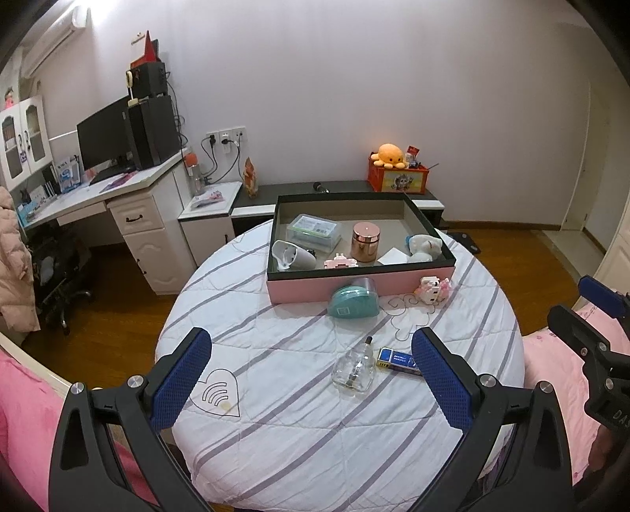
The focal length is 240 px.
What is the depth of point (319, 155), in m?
1.365
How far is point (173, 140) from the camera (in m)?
1.095
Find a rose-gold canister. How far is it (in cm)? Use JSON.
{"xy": [366, 235], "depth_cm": 37.1}
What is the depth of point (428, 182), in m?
1.499
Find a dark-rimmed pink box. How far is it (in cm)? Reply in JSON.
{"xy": [392, 212], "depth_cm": 51.1}
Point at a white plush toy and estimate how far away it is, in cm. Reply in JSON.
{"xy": [425, 247], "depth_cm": 34.2}
